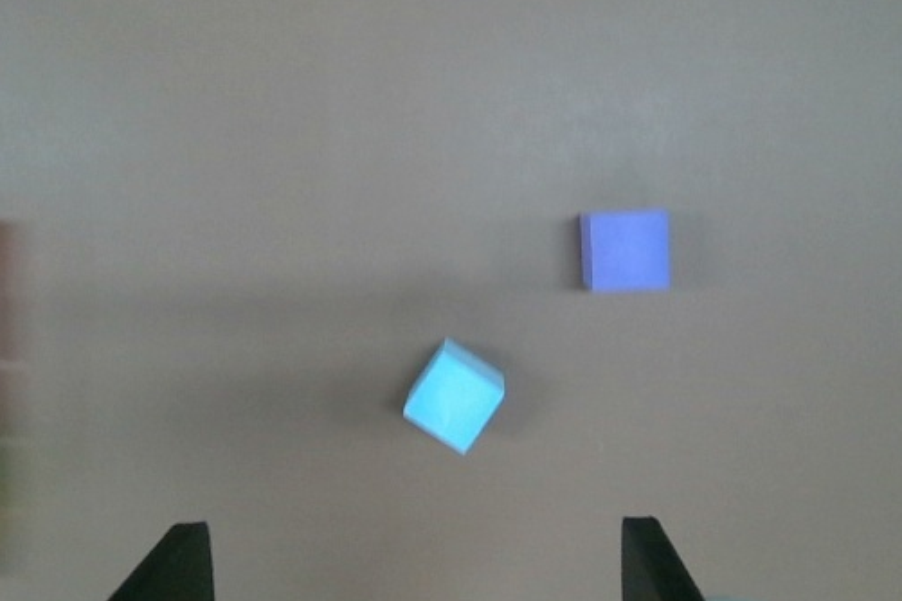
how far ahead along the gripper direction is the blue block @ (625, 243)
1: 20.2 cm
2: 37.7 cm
2
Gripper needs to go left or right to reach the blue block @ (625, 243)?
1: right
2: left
1
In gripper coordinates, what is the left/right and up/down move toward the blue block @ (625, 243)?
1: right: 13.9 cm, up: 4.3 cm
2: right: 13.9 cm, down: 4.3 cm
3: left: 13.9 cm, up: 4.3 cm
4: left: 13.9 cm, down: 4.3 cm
1
